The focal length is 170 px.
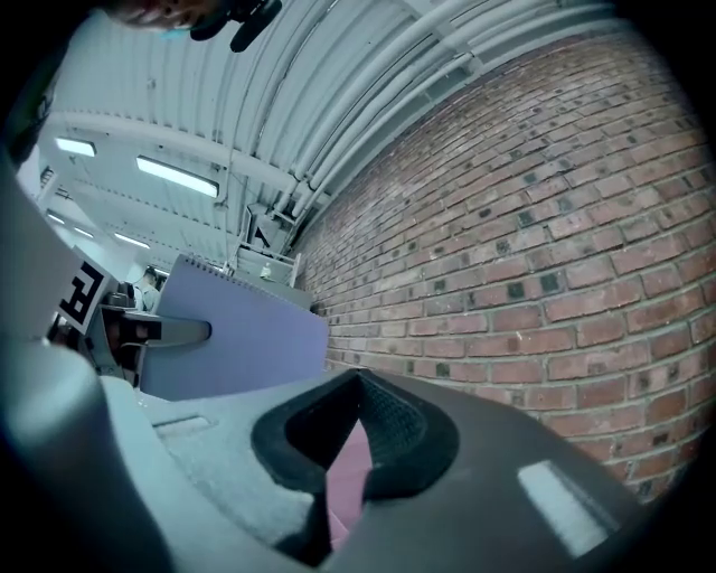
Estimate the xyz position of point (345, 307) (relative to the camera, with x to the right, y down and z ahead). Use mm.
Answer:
(-61, 102, 844)

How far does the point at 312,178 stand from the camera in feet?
4.332

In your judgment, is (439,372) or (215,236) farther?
(215,236)

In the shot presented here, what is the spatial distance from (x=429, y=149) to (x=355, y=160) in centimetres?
81.7

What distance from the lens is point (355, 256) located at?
903mm

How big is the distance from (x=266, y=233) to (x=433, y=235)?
2.318 metres

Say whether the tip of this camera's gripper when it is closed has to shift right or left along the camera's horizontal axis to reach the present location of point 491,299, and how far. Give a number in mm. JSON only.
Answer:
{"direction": "right", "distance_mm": 329}

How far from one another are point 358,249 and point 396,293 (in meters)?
0.404

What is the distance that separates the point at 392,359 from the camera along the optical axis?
52.8 cm

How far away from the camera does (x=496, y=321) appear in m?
0.322

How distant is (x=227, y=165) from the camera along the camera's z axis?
125.4cm

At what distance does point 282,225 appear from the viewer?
2064 mm

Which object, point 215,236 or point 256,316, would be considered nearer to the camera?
point 256,316

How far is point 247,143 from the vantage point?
1.250 metres

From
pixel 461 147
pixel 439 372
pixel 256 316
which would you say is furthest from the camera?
pixel 461 147

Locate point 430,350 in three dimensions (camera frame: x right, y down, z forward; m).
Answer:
(0.204, 0.179, 0.436)

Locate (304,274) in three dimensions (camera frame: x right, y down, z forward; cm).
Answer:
(-50.0, -11.7, 157.2)

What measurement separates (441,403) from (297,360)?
0.721ft

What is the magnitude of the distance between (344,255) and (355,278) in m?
0.236

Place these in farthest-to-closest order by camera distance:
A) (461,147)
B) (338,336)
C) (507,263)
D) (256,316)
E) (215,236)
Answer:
(215,236) > (338,336) > (461,147) > (507,263) > (256,316)

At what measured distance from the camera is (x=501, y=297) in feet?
1.064

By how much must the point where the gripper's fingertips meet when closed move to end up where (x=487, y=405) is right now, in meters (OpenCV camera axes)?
(0.064, -0.001, -0.053)

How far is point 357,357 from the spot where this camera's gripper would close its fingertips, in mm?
607

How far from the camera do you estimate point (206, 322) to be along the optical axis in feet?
0.537

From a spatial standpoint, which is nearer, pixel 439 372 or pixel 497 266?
pixel 497 266

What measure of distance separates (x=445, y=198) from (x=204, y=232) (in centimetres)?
421.5

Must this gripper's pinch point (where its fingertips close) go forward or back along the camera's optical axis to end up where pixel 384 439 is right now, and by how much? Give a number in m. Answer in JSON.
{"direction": "back", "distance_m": 0.036}
